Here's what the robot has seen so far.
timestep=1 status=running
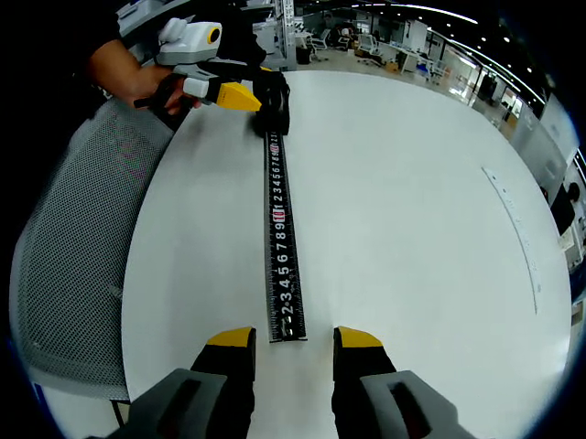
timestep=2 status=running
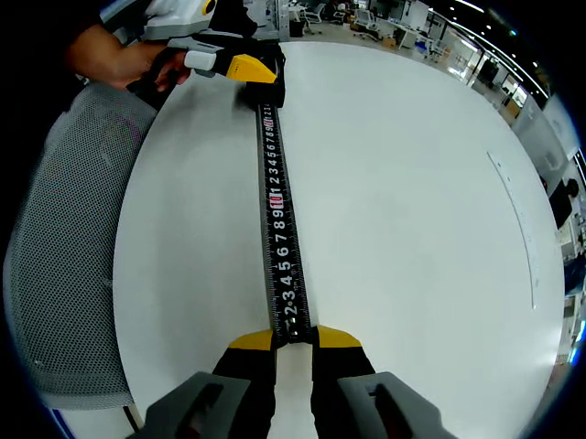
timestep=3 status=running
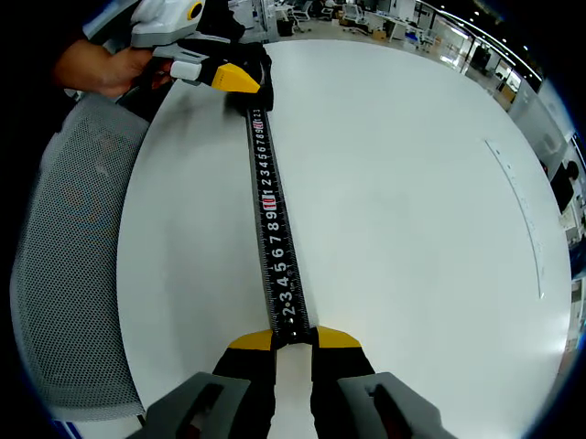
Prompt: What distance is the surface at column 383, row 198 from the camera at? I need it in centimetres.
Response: Seen from the camera, the surface at column 383, row 198 lies at a depth of 15.1 centimetres.

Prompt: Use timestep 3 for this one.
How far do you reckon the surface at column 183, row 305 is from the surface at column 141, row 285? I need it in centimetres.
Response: Measured point to point, the surface at column 183, row 305 and the surface at column 141, row 285 are 5.8 centimetres apart.

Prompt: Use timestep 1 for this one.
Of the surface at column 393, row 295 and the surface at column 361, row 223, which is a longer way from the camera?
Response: Of the surface at column 393, row 295 and the surface at column 361, row 223, the camera is farther from the surface at column 361, row 223.

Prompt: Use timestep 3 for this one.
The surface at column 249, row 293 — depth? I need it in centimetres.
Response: Looking through the camera, the surface at column 249, row 293 is about 13.5 centimetres away.

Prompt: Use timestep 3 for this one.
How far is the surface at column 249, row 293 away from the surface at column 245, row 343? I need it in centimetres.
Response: The actual distance between the surface at column 249, row 293 and the surface at column 245, row 343 is close to 5.4 centimetres.

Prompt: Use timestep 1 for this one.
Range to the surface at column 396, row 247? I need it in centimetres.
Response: The surface at column 396, row 247 is at a depth of 16.0 centimetres.

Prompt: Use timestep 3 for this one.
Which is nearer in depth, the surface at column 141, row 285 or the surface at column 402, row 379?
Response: The surface at column 141, row 285 and the surface at column 402, row 379 differ in depth, and the closer of them is the surface at column 402, row 379.

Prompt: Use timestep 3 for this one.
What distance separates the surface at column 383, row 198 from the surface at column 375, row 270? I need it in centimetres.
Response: From the surface at column 383, row 198 to the surface at column 375, row 270 it is 6.1 centimetres.

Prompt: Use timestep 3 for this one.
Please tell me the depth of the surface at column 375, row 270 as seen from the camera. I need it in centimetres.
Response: Relative to the camera, the surface at column 375, row 270 sits at a depth of 13.5 centimetres.

